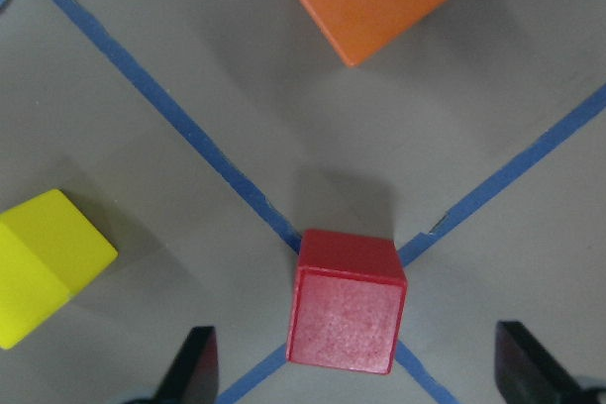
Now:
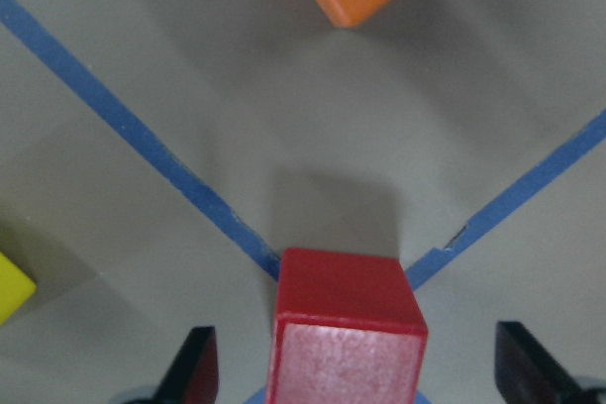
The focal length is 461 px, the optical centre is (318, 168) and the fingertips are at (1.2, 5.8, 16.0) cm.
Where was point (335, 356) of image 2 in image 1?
[339, 300]
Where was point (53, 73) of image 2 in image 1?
[142, 95]
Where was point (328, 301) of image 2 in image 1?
[335, 260]
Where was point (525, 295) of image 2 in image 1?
[495, 274]
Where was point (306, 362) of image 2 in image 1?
[318, 304]
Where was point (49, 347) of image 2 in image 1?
[122, 302]
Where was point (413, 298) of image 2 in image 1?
[399, 264]
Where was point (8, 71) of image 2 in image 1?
[111, 93]
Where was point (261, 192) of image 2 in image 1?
[289, 186]
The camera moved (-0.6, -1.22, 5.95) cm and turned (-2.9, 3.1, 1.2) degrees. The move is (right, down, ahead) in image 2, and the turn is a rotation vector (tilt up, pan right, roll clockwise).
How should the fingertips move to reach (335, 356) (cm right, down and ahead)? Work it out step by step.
Match in image 1: (339, 300)
Lens distortion: small
Without the rotation = (339, 300) rotated by (2.9, -3.1, -1.2) degrees = (316, 275)
Parallax in y = 275 - 356 = -81 px
Pixels from centre = 275 - 168 = 107 px
Depth = (focal length · move down - pixels from centre · move ahead) / parallax = (461 · (-1.22) - 107 · 5.95) / (-81) = (-562.42 - 636.65) / (-81) = -1199.07 / (-81) = 14.8 cm
Right of the camera = (x - centre x) · depth / focal length = (335 - 318) · 14.8 / 461 = 0.5 cm
Down from the camera = (y - centre y) · depth / focal length = (356 - 168) · 14.8 / 461 = 6.0 cm
Offset = (right, down, depth) - fingertips = (0.5, 6.0, 14.8) - (1.2, 5.8, 16.0) = (-0.7, 0.2, -1.2) cm
Between the fingers? yes
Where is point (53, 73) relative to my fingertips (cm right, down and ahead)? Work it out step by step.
Match in image 1: (142, 95)
Lens distortion: small
Without the rotation = (142, 95) rotated by (2.9, -3.1, -1.2) degrees = (109, 73)
Parallax in x = 109 - 53 = 56 px
Pixels from centre = 109 - 318 = -209 px
Depth = (focal length · move right - pixels from centre · move ahead) / parallax = (461 · (-0.6) - (-209) · 5.95) / 56 = (-276.6 - (-1243.55)) / 56 = 966.95 / 56 = 17.3 cm
Right of the camera = (x - centre x) · depth / focal length = (53 - 318) · 17.3 / 461 = -9.9 cm
Down from the camera = (y - centre y) · depth / focal length = (73 - 168) · 17.3 / 461 = -3.6 cm
Offset = (right, down, depth) - fingertips = (-9.9, -3.6, 17.3) - (1.2, 5.8, 16.0) = (-11.1, -9.4, 1.3) cm
Between the fingers? no
